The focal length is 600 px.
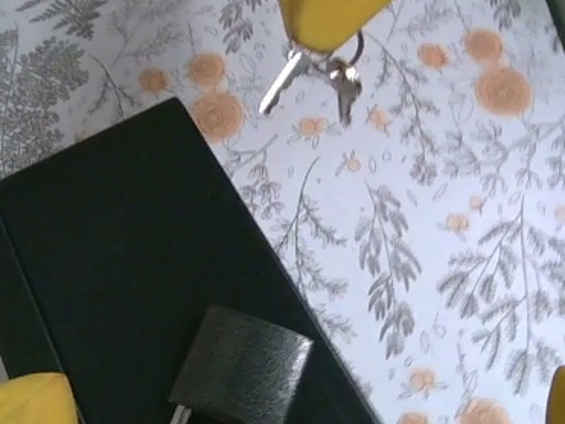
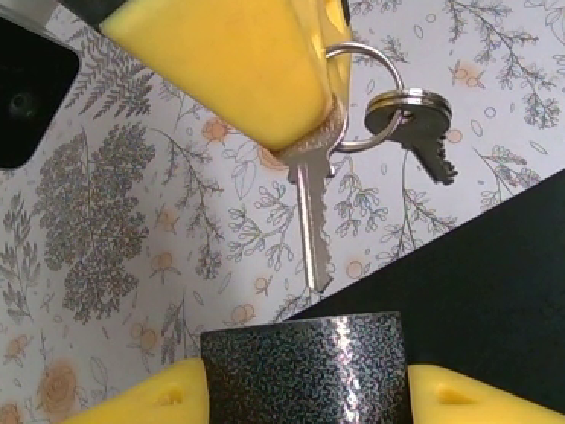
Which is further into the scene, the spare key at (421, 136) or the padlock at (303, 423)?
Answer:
spare key
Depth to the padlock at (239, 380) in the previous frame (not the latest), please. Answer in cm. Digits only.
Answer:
16.0
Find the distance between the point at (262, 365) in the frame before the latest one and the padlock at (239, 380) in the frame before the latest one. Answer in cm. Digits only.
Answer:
0.7
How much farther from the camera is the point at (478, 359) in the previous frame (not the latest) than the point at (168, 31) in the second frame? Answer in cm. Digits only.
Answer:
24.1
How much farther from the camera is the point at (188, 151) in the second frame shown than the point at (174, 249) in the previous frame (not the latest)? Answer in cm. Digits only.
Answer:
21.1
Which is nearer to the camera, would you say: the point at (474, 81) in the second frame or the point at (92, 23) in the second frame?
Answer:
point at (92, 23) in the second frame
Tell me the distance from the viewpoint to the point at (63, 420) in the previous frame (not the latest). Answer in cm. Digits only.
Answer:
9.2
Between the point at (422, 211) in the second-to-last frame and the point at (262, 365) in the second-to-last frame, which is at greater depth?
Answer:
point at (422, 211) in the second-to-last frame
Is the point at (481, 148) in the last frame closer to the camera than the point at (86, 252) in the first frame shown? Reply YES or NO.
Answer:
NO
